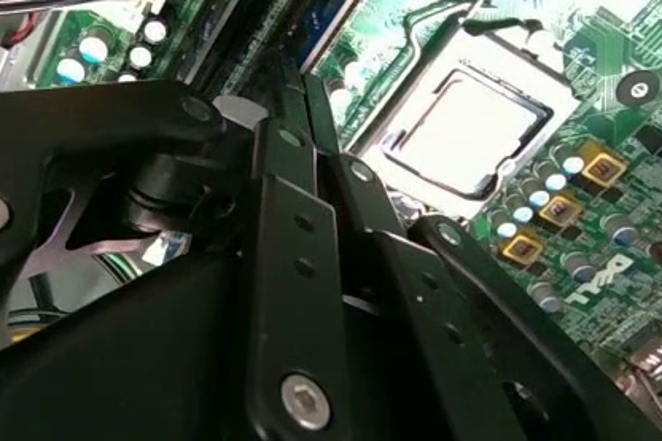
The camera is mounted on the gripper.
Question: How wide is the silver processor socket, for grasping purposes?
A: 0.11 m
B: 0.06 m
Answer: B

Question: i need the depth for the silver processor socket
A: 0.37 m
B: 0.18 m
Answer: B

